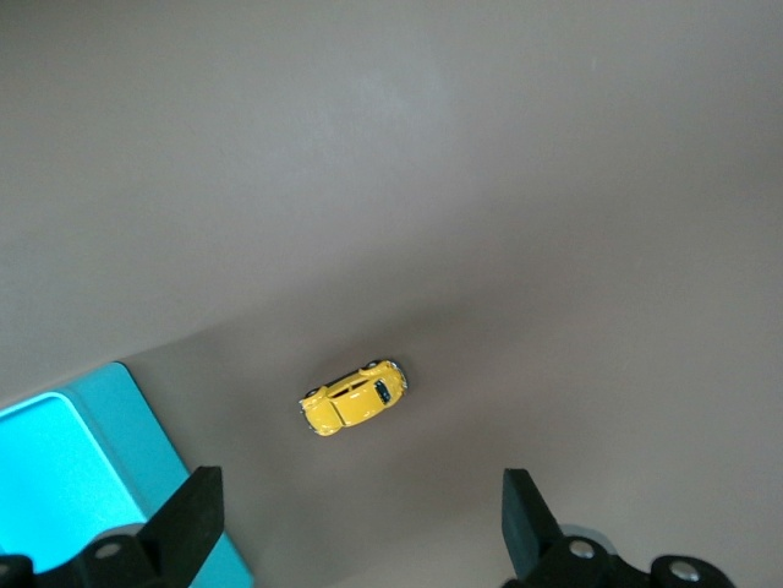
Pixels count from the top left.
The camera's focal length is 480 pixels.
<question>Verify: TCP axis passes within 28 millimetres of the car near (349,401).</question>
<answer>No</answer>
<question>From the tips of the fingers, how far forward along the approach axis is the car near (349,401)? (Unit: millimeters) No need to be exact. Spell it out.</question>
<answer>Two hundred eighty-two millimetres</answer>
